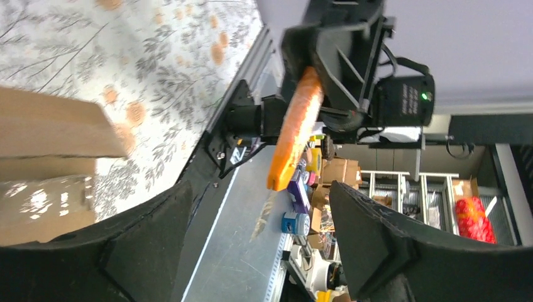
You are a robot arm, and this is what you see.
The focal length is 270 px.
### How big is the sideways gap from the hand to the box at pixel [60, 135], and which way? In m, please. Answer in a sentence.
The horizontal offset in the image from the tool tip to the box at pixel [60, 135] is 0.100 m to the left.

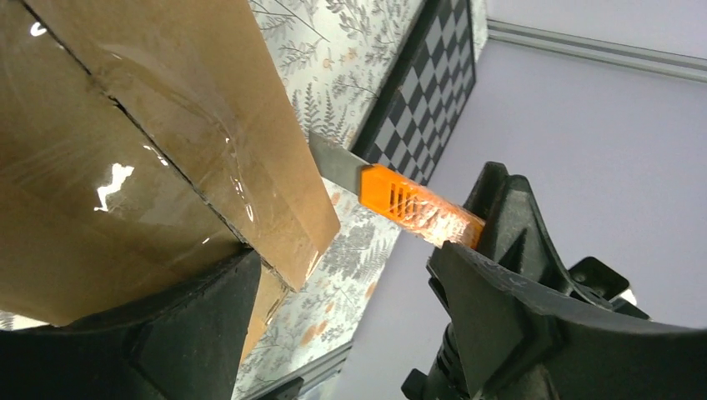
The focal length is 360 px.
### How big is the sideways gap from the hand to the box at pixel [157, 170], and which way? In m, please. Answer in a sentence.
The horizontal offset in the image from the tool tip to the box at pixel [157, 170] is 0.051 m to the left.

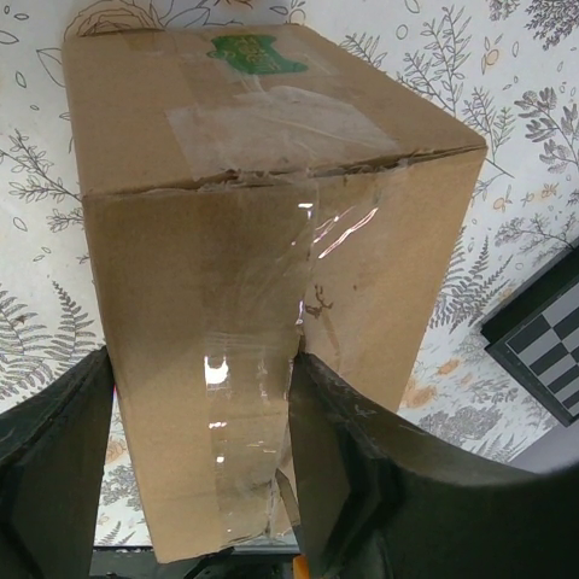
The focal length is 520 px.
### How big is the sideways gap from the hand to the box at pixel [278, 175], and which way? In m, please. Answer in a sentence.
The horizontal offset in the image from the tool tip to the box is 0.015 m to the right.

